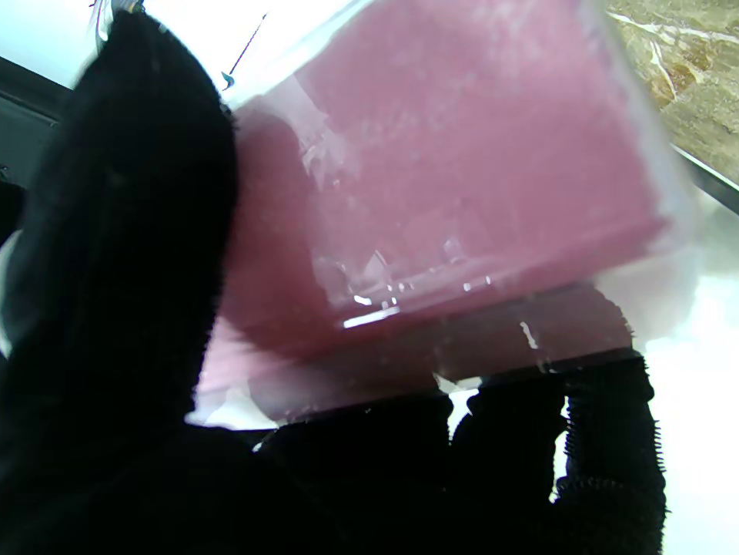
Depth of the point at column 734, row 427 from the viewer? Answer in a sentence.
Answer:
Measured from the camera, the point at column 734, row 427 is 42.0 centimetres away.
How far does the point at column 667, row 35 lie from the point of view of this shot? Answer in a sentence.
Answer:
The scene depth at the point at column 667, row 35 is 28.9 centimetres.
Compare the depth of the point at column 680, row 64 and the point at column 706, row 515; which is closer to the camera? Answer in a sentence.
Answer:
Of the point at column 680, row 64 and the point at column 706, row 515, nearest the camera position is the point at column 680, row 64.
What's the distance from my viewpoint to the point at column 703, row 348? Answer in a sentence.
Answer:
The point at column 703, row 348 appears at a camera distance of 45.4 centimetres.
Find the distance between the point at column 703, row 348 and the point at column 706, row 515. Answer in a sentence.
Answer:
The 3D distance between the point at column 703, row 348 and the point at column 706, row 515 comes to 16.7 centimetres.
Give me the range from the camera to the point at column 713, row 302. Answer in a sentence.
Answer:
The point at column 713, row 302 has a depth from the camera of 46.0 centimetres.
